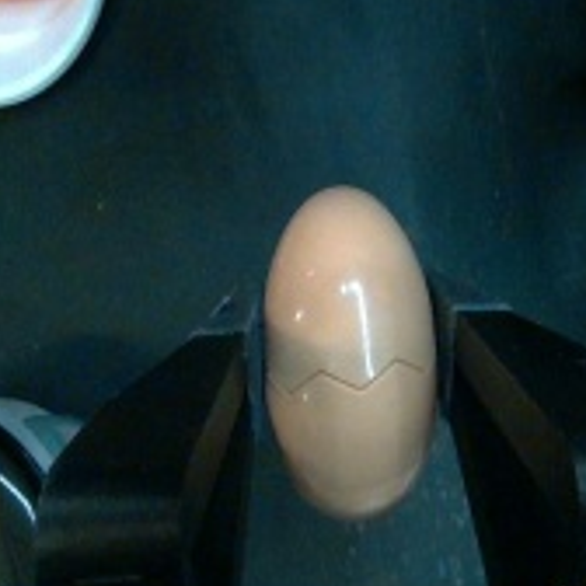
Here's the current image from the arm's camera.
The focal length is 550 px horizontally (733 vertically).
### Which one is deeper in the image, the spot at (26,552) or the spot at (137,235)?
spot at (137,235)

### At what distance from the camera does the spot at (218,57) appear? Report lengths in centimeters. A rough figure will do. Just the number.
25

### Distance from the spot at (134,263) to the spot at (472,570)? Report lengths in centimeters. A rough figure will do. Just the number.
18

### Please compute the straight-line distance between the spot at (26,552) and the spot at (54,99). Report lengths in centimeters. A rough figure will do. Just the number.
16

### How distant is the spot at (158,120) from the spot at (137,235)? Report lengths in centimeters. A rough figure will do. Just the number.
4

